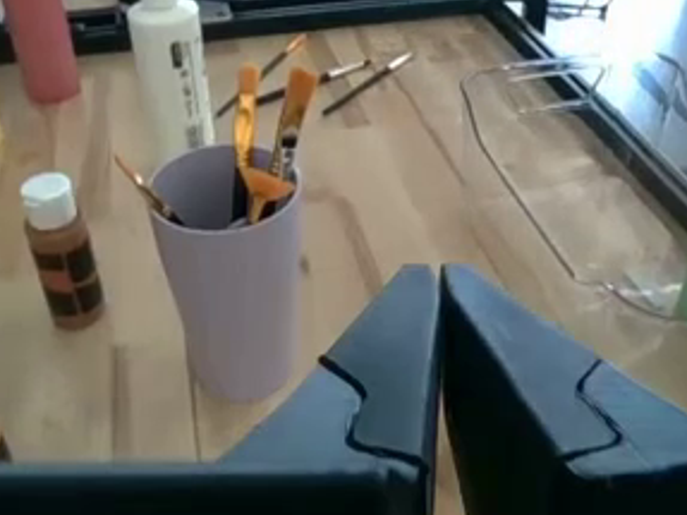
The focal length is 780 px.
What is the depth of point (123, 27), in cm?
80.1
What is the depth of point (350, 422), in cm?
6.3
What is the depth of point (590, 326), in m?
0.489
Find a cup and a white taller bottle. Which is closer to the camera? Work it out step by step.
Cup: at (230, 264), depth ≈ 37.8 cm
White taller bottle: at (161, 17), depth ≈ 52.7 cm
Compare the depths: 37.8 < 52.7
Closer: cup
